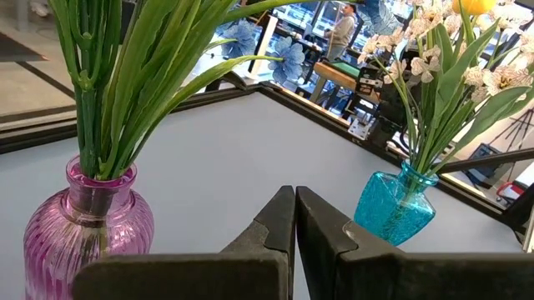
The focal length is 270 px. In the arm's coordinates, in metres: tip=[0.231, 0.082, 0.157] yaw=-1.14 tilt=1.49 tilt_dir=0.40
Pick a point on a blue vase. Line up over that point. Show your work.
Blue vase: at (395, 212)
Spot straight below the gripper: below the picture
Gap right in the picture ≈ 0.190 m
Gap up in the picture ≈ 0.181 m
Picture right, in the arm's axes = (cos(yaw), sin(yaw)) = (cos(-1.14), sin(-1.14)) = (0.418, -0.909)
Picture up, in the arm's axes = (-sin(yaw), cos(yaw)) = (0.909, 0.418)
Move = gap right · picture right + gap up · picture up = 0.190 · (0.418, -0.909) + 0.181 · (0.909, 0.418) = (0.244, -0.097) m
Goal = tip + move = (0.231, 0.082) + (0.244, -0.097) = (0.475, -0.015) m
Length of the move = √(0.244² + (-0.097)²) = 0.263 m
Lined up before moving (within 0.02 m)? 0.263 ≥ 0.02, so no
